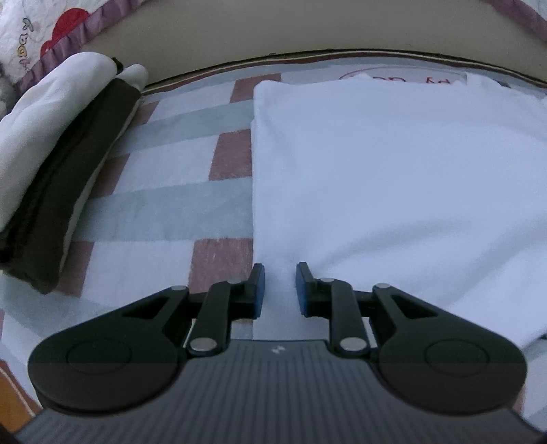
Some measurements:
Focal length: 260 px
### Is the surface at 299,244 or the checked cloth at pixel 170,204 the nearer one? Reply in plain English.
The surface at 299,244 is in front.

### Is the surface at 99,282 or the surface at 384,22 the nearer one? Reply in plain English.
The surface at 99,282 is in front.

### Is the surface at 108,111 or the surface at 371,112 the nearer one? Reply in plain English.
The surface at 371,112 is in front.

